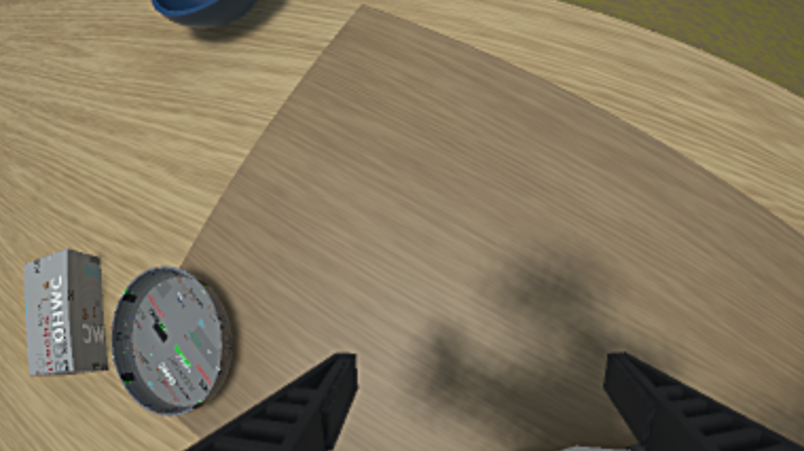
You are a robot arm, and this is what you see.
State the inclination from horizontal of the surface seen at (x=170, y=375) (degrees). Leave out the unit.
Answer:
0
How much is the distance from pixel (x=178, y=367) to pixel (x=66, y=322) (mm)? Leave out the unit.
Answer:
93
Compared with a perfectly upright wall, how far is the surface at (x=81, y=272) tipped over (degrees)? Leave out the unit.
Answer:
0
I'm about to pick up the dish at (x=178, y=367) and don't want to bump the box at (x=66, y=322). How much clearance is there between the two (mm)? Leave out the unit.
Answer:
28
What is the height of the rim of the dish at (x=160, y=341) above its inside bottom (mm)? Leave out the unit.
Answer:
19
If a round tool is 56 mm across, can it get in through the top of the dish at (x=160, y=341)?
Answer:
Yes
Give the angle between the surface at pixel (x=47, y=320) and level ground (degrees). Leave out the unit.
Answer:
0
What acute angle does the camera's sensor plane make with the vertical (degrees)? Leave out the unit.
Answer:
73
